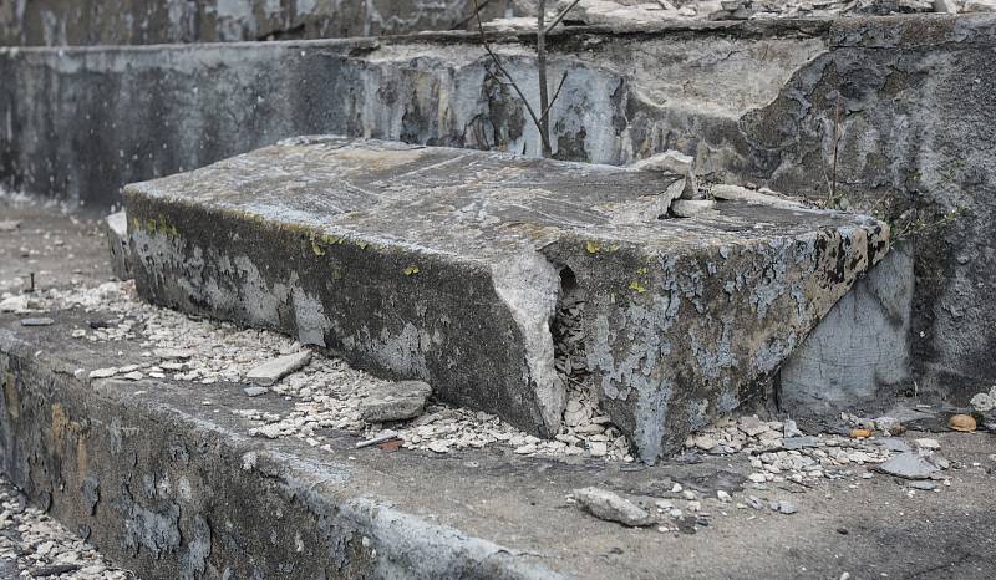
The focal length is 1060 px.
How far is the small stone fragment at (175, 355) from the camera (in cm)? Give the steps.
Endpoints: (153, 353), (193, 354)
True size: about 11.2 cm
Size in pixels = sqrt((193 - 153)^2 + (354 - 353)^2) = 40 px
Distance from the camera = focal length * true size / size in pixels = 1060 * 11.2 / 40 = 296.8 cm
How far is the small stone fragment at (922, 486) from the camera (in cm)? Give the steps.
Endpoints: (907, 485), (937, 485)
True size: about 5.9 cm
Size in pixels = 937 - 907 = 30 px
Distance from the camera = focal length * true size / size in pixels = 1060 * 5.9 / 30 = 208.5 cm
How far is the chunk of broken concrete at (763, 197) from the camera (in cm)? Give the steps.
Endpoints: (708, 191), (804, 205)
True size: about 25.1 cm
Size in pixels = sqrt((804 - 708)^2 + (205 - 191)^2) = 97 px
Distance from the camera = focal length * true size / size in pixels = 1060 * 25.1 / 97 = 274.3 cm
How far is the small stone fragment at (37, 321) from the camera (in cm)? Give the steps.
Endpoints: (20, 322), (54, 321)
True size: about 10.5 cm
Size in pixels = sqrt((54 - 20)^2 + (322 - 321)^2) = 34 px
Distance from the camera = focal length * true size / size in pixels = 1060 * 10.5 / 34 = 327.4 cm
